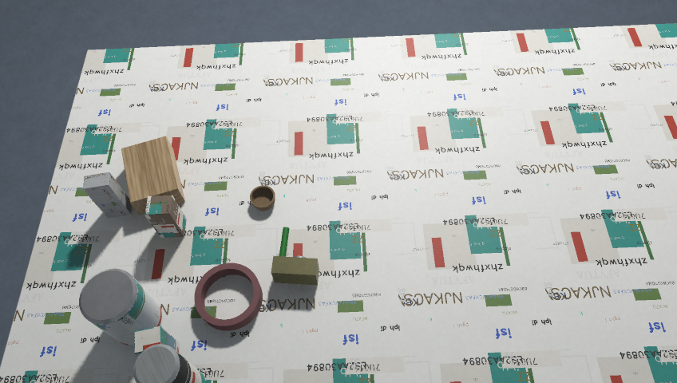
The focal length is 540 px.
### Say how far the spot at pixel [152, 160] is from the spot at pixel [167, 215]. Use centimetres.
13.2 cm.

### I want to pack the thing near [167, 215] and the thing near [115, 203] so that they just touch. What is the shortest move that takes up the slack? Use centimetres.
5.5 cm.

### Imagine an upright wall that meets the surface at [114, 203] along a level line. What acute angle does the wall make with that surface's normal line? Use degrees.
90 degrees.

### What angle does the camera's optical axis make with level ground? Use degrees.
60 degrees.

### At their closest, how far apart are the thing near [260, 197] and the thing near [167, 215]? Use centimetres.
10.5 cm.

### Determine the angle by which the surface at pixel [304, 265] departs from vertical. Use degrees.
90 degrees.

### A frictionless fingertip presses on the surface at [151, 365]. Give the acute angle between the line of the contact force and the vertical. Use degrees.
0 degrees.

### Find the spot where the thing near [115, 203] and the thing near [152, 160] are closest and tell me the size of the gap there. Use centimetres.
0.9 cm.

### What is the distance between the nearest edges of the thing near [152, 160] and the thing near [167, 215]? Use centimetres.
2.2 cm.

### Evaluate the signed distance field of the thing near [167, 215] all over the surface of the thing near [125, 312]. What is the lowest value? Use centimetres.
9.5 cm.

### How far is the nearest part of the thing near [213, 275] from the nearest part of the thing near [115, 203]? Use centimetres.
17.9 cm.

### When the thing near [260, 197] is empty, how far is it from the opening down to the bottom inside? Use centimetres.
1.3 cm.

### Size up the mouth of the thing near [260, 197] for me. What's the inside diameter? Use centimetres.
3.5 cm.

